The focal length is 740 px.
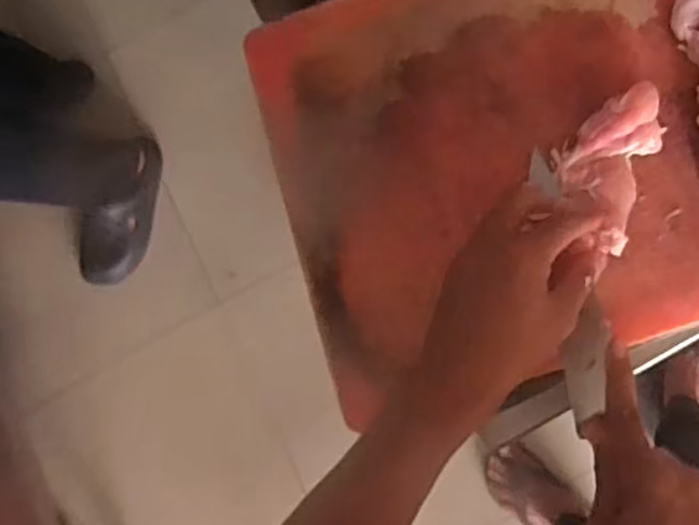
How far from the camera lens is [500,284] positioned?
1.468ft

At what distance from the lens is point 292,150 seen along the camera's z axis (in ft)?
1.903

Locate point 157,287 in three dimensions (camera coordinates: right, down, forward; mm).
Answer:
(-358, 41, 1532)

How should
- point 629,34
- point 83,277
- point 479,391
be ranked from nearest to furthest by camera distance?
point 479,391
point 629,34
point 83,277

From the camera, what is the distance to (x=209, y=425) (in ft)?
5.081

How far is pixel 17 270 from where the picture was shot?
1.485 metres

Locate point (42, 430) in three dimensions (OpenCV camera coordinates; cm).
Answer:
(-53.3, 29.1, 148.4)

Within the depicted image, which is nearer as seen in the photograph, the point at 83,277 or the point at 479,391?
the point at 479,391

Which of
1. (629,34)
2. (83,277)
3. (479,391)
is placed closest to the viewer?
(479,391)

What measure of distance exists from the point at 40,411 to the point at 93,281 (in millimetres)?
243

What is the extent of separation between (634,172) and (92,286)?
1219mm

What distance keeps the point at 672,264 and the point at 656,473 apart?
14.4cm

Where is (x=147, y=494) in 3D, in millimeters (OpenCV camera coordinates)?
(-362, 426, 1526)

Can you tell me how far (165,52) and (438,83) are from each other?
1.039m

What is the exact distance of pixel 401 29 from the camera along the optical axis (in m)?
0.561

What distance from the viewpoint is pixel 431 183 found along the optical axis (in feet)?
1.782

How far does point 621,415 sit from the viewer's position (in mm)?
472

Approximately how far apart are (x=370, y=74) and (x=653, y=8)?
222 mm

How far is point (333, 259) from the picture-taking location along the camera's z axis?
56.7 cm

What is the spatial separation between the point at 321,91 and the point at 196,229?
3.271 feet

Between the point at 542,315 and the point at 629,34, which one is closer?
the point at 542,315

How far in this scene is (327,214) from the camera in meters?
0.570
